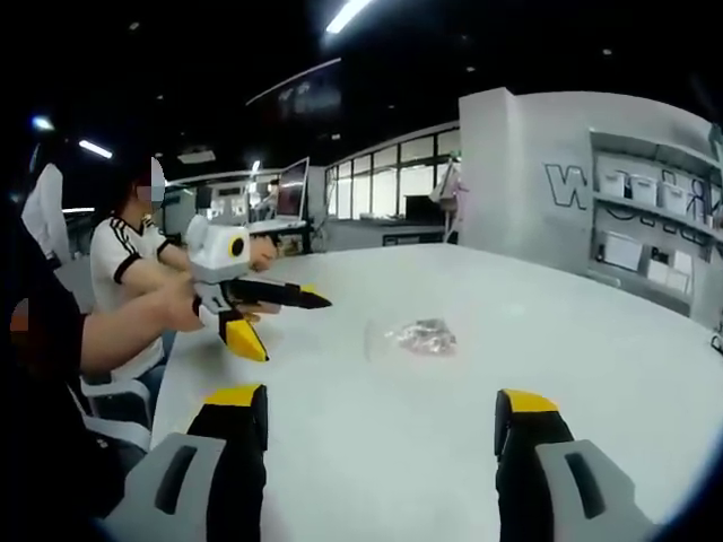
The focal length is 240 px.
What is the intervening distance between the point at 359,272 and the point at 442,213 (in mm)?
2689

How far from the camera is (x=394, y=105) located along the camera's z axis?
2934 mm

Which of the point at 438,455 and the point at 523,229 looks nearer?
the point at 438,455

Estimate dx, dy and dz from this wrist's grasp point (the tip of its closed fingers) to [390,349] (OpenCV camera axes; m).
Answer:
(0.011, 0.039, 0.186)

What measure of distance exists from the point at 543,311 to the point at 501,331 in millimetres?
176

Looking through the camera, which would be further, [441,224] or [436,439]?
[441,224]

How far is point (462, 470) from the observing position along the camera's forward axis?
0.133m

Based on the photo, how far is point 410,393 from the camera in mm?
230

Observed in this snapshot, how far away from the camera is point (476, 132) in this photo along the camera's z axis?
2335 millimetres

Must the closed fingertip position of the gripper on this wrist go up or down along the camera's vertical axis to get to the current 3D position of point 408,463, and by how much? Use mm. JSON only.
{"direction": "down", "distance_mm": 90}

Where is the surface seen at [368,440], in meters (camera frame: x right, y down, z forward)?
(-0.004, 0.137, 0.170)

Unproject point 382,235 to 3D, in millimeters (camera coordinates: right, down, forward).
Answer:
(95, -493, 2607)

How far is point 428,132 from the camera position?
11.606 ft

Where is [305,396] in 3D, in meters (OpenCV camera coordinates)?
(-0.071, 0.121, 0.219)

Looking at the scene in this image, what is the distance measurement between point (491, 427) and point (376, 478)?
116 mm

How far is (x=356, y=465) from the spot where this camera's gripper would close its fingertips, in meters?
0.095

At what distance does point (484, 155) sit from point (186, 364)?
10.178ft

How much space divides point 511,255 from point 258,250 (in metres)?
2.612

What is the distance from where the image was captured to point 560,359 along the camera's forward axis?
255mm

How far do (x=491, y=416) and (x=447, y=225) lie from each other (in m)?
2.935

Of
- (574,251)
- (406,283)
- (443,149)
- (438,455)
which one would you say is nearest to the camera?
(438,455)

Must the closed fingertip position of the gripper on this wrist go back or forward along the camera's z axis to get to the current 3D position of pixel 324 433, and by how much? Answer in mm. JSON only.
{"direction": "forward", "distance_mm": 48}

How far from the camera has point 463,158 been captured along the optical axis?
8.493 feet

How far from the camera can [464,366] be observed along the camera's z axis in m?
0.270

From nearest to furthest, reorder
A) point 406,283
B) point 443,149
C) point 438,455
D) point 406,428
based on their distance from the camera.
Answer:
point 438,455 < point 406,428 < point 406,283 < point 443,149

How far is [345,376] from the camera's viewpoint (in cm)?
25.6

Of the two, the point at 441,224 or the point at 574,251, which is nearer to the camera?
the point at 574,251
